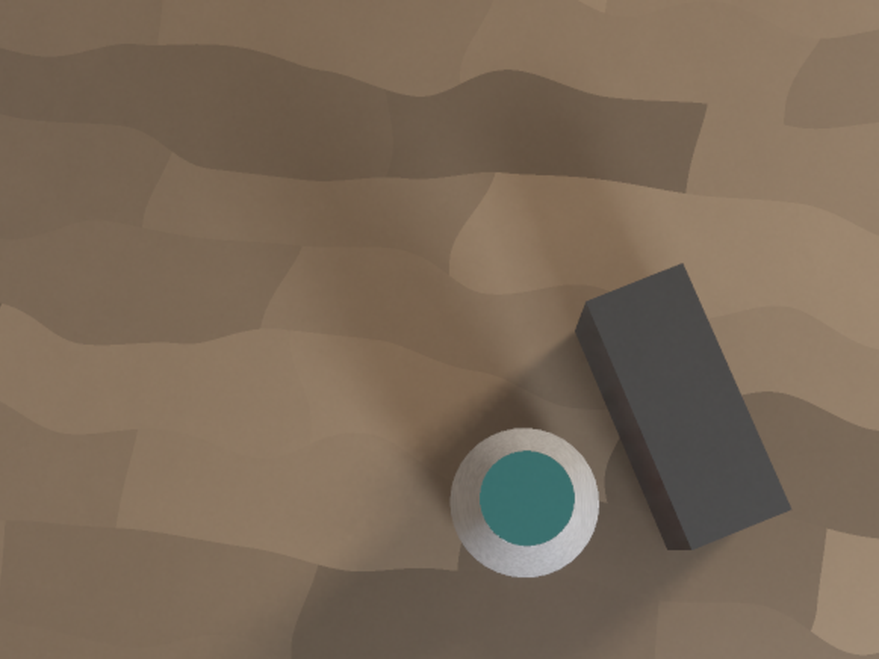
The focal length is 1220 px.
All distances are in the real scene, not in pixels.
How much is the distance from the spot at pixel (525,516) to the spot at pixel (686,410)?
84 mm
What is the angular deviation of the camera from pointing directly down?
11 deg
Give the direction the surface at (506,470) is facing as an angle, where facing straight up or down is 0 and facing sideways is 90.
0 deg
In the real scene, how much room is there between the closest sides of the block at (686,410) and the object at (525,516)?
23 mm
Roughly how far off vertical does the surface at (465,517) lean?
30 deg
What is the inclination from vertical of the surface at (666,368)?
90 deg
